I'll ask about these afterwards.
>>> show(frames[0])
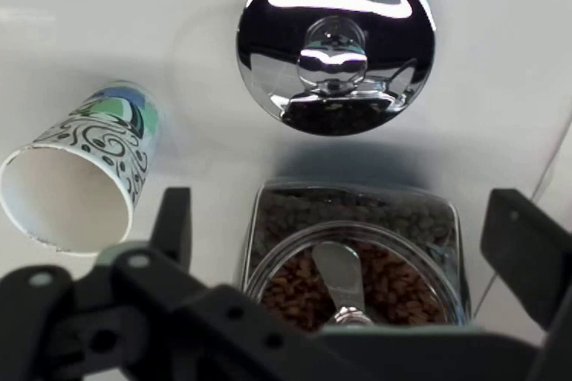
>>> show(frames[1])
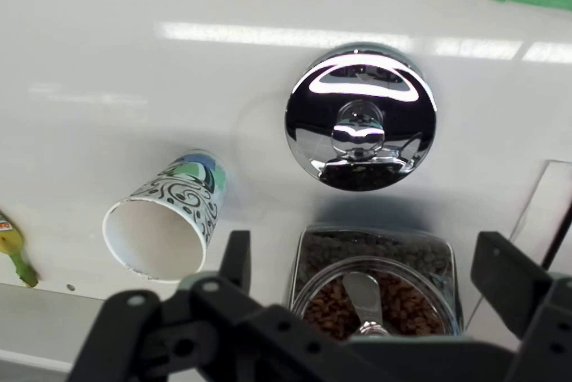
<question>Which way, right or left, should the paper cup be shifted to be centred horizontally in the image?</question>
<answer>right</answer>
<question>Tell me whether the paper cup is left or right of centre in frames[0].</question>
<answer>left</answer>
